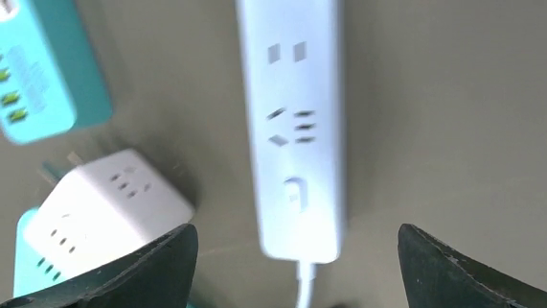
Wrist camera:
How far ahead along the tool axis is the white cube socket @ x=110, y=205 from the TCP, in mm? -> 31
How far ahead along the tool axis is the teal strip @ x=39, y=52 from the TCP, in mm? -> 97
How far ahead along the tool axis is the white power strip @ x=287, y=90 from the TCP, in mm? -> 70
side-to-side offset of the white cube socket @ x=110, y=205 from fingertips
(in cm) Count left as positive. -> 9.6
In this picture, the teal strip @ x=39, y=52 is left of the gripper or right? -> left
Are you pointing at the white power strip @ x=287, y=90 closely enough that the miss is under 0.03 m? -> Yes.
